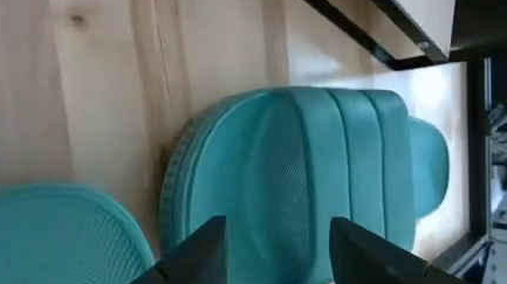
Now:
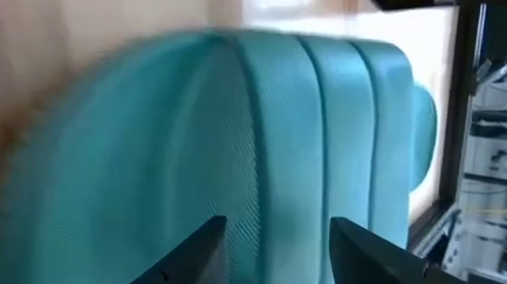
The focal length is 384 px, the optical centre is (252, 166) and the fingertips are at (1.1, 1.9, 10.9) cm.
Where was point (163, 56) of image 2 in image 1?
[244, 105]
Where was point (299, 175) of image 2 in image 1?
[333, 187]
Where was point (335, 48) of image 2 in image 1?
[351, 95]
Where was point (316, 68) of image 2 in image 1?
[339, 108]
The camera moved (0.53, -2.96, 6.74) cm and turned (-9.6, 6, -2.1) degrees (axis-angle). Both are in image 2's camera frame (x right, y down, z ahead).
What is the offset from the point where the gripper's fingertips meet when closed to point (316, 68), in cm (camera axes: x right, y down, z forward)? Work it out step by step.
In image 1: (339, 108)
Lens distortion: small
Corrected for the turn = (339, 108) rotated by (9.6, -6, 2.1) degrees = (303, 44)
Shift in y = 44 − 68 = -24 px
Pixels from centre = 44 − 166 = -122 px
Depth = (focal length × move down − pixels from centre × move ahead) ÷ shift = (384 × (-2.96) − (-122) × 6.74) ÷ (-24) = (-1136.64 − (-822.28)) ÷ (-24) = -314.36 ÷ (-24) = 13.1 cm
Right of the camera = (x − centre x) × depth ÷ focal length = (316 − 252) × 13.1 ÷ 384 = 2.2 cm
Down from the camera = (y − centre y) × depth ÷ focal length = (68 − 166) × 13.1 ÷ 384 = -3.3 cm
Offset = (right, down, depth) − fingertips = (2.2, -3.3, 13.1) − (1.1, 1.9, 10.9) = (1.1, -5.2, 2.2) cm
Between the fingers? no
